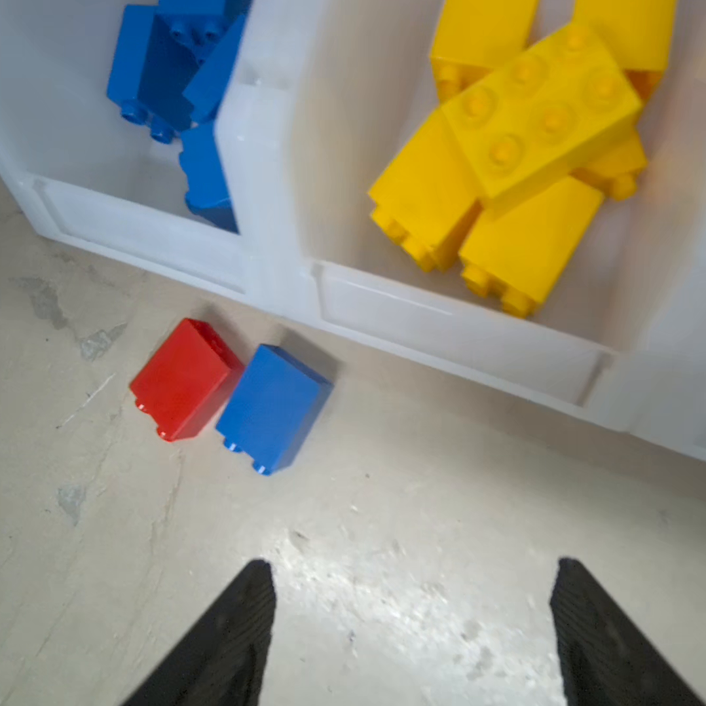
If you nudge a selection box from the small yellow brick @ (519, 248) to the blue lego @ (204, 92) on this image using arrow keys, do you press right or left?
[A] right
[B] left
[B] left
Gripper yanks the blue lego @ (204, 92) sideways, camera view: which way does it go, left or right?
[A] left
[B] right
[B] right
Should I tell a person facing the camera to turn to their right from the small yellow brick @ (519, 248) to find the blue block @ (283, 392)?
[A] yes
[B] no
[A] yes
